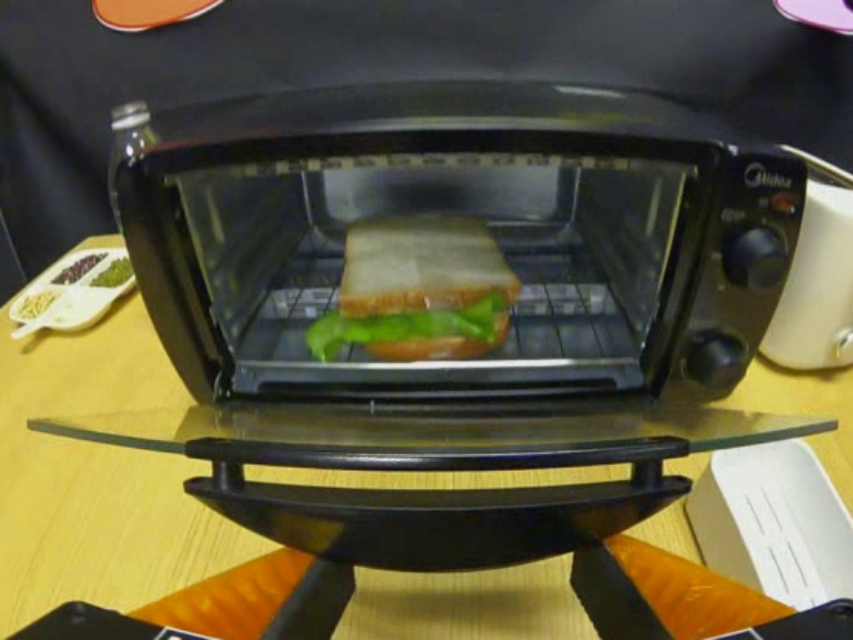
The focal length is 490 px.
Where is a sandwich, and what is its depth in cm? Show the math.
Location: (426, 297)
Endpoints: (340, 289), (520, 289)
Size in the image = 520 - 340 = 180 px
True size ≈ 9.8 cm
Distance from the camera = focal length · true size / size in the image = 490 · 9.8 / 180 = 26.7 cm
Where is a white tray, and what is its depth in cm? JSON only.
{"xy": [79, 305], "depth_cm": 36.6}
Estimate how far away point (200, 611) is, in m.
0.082
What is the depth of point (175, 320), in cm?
23.3
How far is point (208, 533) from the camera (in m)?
0.220
